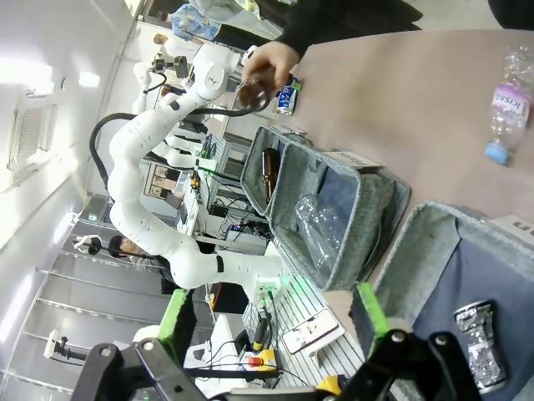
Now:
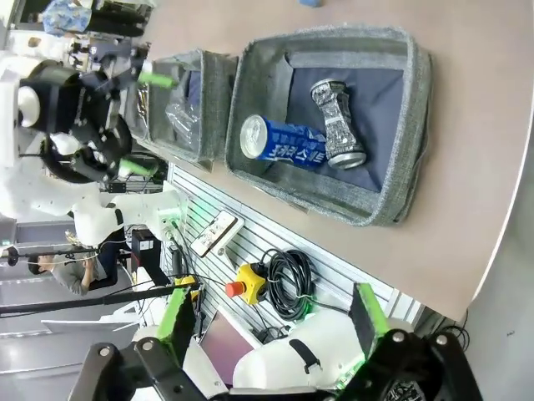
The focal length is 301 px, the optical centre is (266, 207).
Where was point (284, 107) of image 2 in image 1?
[436, 275]
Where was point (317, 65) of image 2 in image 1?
[489, 250]
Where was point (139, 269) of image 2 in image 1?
[221, 317]
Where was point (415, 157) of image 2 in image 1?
out of view
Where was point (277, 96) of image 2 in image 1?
[433, 260]
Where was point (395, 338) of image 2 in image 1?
on the gripper
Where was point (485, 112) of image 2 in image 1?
out of view
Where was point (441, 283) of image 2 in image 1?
out of view
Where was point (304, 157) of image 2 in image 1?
hidden
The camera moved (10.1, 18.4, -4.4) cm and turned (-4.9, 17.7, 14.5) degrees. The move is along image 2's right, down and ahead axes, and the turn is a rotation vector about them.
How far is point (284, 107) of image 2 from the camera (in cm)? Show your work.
Match in image 1: (436, 275)
Lens distortion: too large to triangulate
Depth ≈ 48.7 cm
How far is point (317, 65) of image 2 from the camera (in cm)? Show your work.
Match in image 1: (489, 250)
Lens distortion: too large to triangulate
Depth ≈ 42.4 cm
